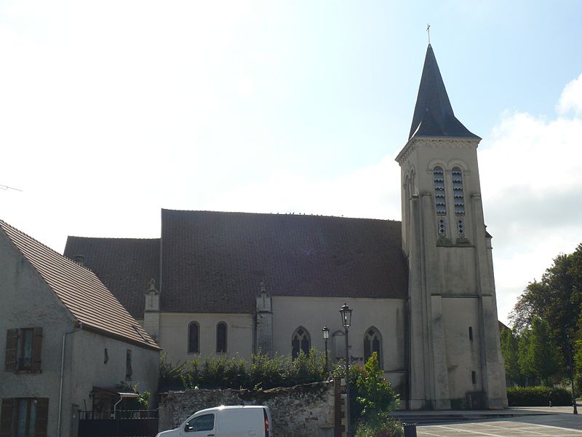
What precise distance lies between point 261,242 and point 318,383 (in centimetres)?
2181

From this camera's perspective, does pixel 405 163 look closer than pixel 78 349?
No

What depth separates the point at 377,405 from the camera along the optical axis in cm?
2347

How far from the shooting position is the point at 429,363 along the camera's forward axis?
127 ft

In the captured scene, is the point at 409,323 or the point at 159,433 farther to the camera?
the point at 409,323

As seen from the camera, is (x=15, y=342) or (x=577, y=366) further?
(x=577, y=366)

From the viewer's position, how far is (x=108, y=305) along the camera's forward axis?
2586cm

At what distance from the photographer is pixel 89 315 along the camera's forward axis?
21.7 m

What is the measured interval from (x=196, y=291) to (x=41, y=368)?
18.6 m

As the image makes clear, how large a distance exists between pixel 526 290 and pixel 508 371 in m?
8.47

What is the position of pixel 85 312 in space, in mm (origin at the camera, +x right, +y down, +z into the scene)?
(-6757, 3097, 21484)

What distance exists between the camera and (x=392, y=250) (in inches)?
1719

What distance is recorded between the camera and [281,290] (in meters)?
39.3

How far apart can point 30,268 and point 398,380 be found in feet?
82.8

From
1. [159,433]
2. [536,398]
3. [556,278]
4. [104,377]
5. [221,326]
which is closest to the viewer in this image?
[159,433]

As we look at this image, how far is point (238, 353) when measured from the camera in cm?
3678

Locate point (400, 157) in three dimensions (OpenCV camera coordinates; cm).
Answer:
(766, -425, 4569)

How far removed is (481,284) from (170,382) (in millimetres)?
20342

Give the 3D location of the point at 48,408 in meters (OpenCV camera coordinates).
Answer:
(-7.19, 5.62, 19.38)

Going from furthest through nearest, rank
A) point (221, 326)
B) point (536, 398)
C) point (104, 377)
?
point (536, 398)
point (221, 326)
point (104, 377)

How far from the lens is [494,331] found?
3944cm

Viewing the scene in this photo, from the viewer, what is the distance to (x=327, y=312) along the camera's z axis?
39.6 metres

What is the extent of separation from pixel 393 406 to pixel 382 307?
660 inches
